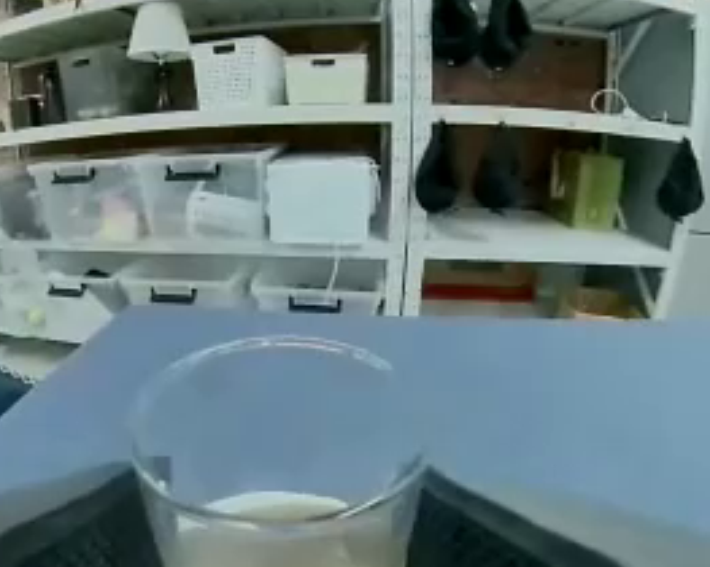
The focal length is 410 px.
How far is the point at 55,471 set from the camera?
0.197 metres

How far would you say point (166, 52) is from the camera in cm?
108.4

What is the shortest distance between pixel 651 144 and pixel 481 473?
1.641 meters

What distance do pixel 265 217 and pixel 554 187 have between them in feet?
3.911

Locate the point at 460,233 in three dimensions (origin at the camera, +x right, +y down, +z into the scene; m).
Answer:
(0.356, -0.166, 1.377)

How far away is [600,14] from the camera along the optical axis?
127.7 cm

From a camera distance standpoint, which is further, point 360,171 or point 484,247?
point 484,247

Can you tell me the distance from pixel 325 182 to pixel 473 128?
0.889 meters

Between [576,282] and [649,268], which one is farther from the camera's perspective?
[576,282]

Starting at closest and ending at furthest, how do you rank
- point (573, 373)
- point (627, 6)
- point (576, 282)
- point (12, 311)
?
point (573, 373), point (627, 6), point (12, 311), point (576, 282)

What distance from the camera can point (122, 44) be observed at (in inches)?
59.58

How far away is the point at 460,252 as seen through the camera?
128.9cm

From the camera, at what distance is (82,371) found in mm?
294

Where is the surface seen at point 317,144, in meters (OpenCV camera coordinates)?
(-0.154, -0.604, 1.714)

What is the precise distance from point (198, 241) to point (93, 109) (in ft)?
1.919

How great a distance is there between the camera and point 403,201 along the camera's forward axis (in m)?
1.224

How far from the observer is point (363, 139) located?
5.593 feet

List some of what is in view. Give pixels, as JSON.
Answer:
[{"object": "clear glass", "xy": [279, 511]}]
